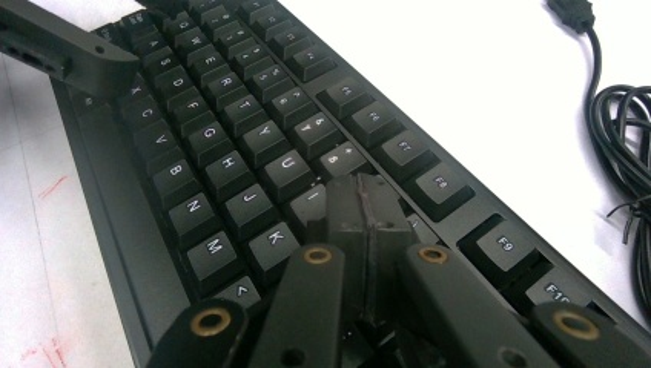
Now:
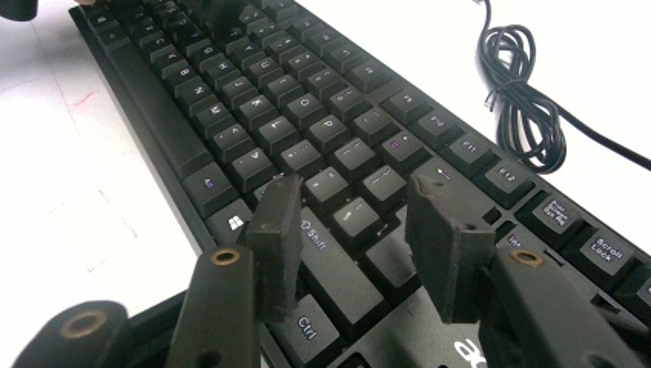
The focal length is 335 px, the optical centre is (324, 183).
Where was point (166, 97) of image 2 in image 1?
[149, 213]
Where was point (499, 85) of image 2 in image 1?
[635, 195]
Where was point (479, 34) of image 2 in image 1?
[585, 89]
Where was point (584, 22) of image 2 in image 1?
out of view
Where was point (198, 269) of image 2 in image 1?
on the gripper
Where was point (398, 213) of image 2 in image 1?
out of view
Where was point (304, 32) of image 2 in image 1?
[343, 105]
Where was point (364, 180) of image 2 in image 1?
out of view
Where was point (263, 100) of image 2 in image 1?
[284, 232]
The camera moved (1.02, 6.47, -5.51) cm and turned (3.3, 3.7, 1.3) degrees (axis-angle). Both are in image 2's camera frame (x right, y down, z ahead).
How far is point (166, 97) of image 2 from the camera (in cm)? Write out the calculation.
Match in image 1: (149, 213)
Lens distortion: small
With the camera's turn undone = (149, 213) rotated by (-3.3, -3.7, -1.3) degrees = (120, 238)
Shift in y = 238 − 97 = 141 px
Pixels from centre = 238 − 183 = 55 px
Depth = (focal length × move down − pixels from centre × move ahead) / shift = (335 × 6.47 − 55 × (-5.51)) / 141 = (2167.45 − (-303.05)) / 141 = 2470.5 / 141 = 17.5 cm
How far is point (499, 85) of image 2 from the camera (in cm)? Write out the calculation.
Match in image 1: (635, 195)
Lens distortion: small
With the camera's turn undone = (635, 195) rotated by (-3.3, -3.7, -1.3) degrees = (598, 207)
Shift in y = 207 − 85 = 122 px
Pixels from centre = 207 − 183 = 24 px
Depth = (focal length × move down − pixels from centre × move ahead) / shift = (335 × 6.47 − 24 × (-5.51)) / 122 = (2167.45 − (-132.24)) / 122 = 2299.69 / 122 = 18.8 cm
